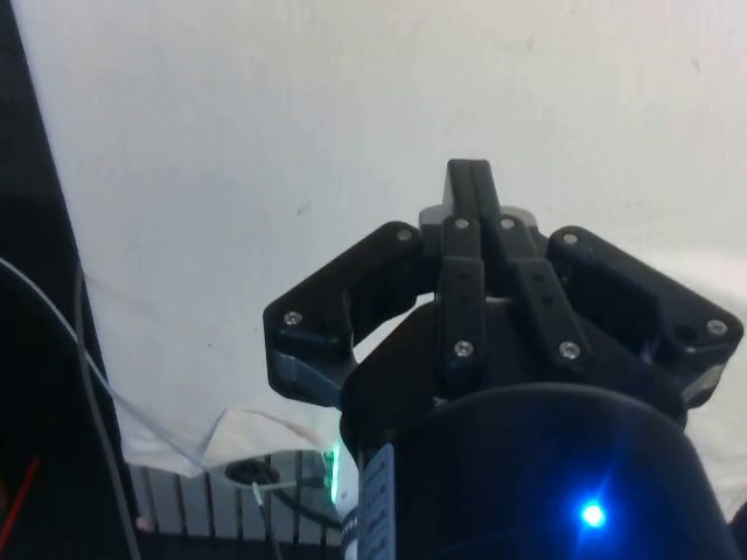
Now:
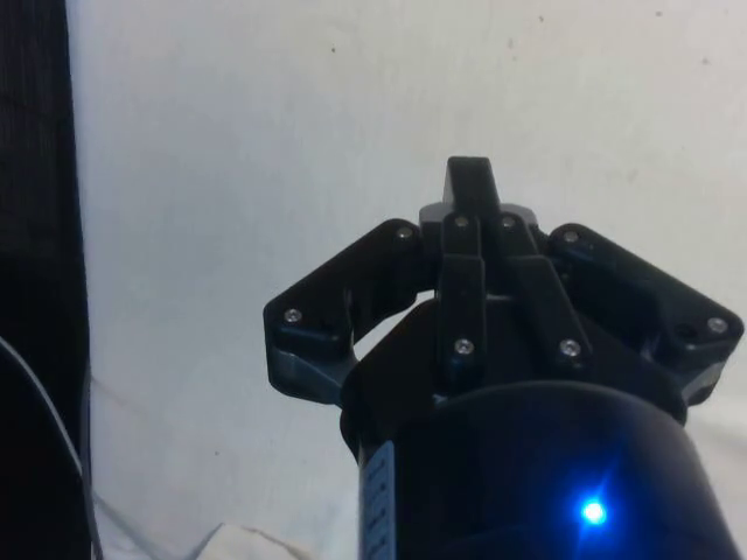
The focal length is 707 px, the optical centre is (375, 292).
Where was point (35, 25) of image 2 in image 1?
out of view
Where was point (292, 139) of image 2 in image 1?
[214, 43]
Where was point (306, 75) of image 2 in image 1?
out of view
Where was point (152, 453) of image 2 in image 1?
[153, 349]
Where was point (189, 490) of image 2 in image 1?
[192, 380]
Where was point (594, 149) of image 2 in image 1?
[490, 21]
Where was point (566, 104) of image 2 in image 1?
out of view
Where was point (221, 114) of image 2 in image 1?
[146, 28]
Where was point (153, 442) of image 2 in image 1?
[152, 340]
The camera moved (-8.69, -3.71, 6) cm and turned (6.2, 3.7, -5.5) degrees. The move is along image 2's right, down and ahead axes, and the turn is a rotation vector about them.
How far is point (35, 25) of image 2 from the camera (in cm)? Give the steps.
In image 1: out of view, so can't triangulate
Depth ~ 120.8 cm
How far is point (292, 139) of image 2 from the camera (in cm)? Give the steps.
In image 1: (214, 43)
Lens distortion: small
Without the rotation = (214, 43) rotated by (-6.2, -3.7, 5.5) degrees = (192, 107)
Disparity in x = 192 - 292 = -100 px
Pixels from centre = 192 - 375 = -183 px
Depth = (focal length * move right - pixels from centre * move ahead) / disparity = (707 * (-8.69) - (-183) * 6) / (-100) = (-6143.83 - (-1098)) / (-100) = -5045.83 / (-100) = 50.5 cm
